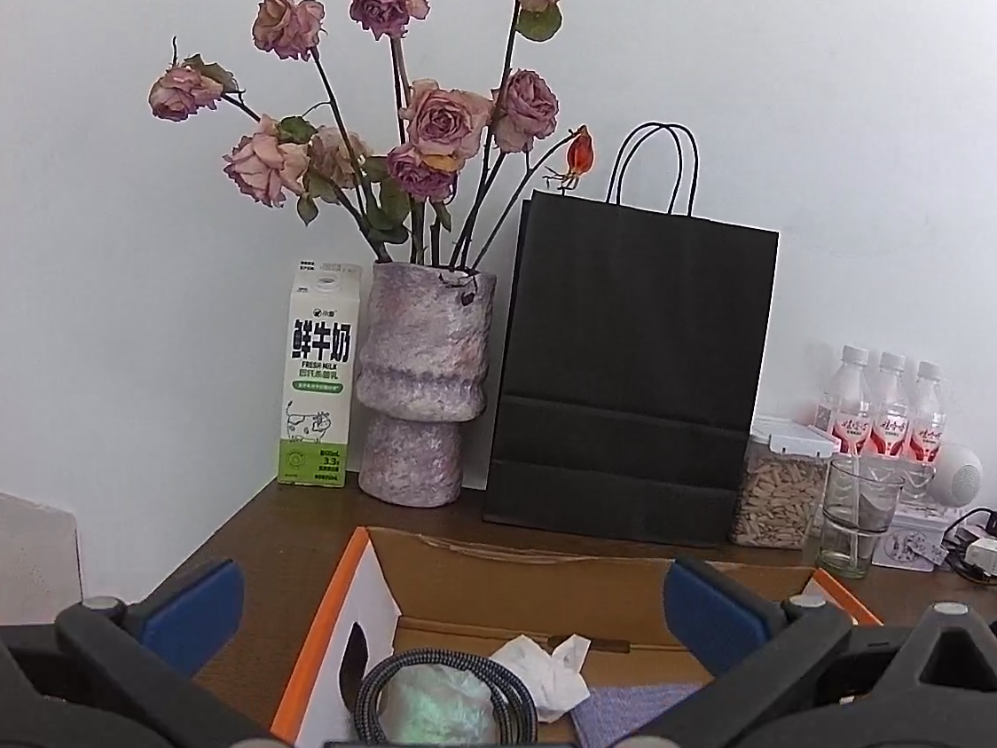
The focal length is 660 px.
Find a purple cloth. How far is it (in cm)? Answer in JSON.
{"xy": [630, 707], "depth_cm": 34.2}
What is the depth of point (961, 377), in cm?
68.2
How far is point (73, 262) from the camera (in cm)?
76.7
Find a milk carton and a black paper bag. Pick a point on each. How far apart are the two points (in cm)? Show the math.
Milk carton: at (319, 374), depth ≈ 66.1 cm
Black paper bag: at (630, 383), depth ≈ 62.2 cm
Difference across the image ≈ 30.5 cm
Depth difference = 66.1 - 62.2 = 3.9 cm
Distance = sqrt(difference across the image^2 + depth difference^2) = sqrt(30.5^2 + 3.9^2) = 30.7 cm
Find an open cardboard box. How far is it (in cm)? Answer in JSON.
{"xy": [514, 587], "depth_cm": 42.3}
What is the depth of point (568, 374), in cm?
62.6
